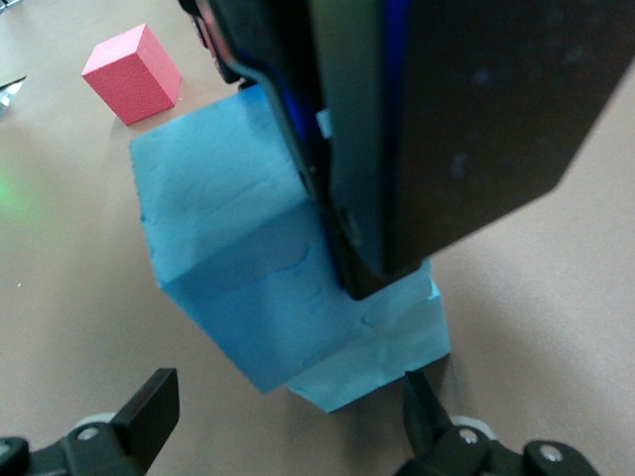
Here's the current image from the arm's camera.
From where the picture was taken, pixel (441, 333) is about 0.150 metres away.
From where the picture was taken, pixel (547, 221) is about 0.192 metres away.
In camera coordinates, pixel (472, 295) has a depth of 0.183 metres.
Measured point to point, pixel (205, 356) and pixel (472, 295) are 0.143 metres apart.
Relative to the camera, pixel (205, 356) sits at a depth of 0.210 metres.
